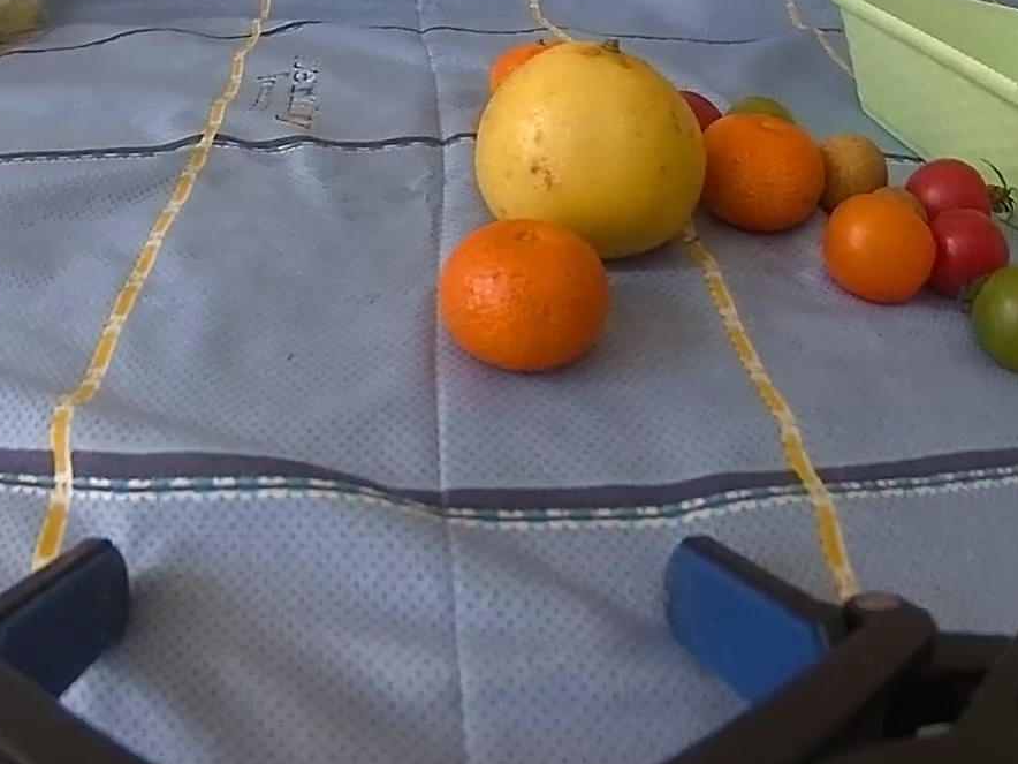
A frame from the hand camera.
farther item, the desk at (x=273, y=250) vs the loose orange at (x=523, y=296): the desk
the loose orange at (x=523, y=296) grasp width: 3.9cm
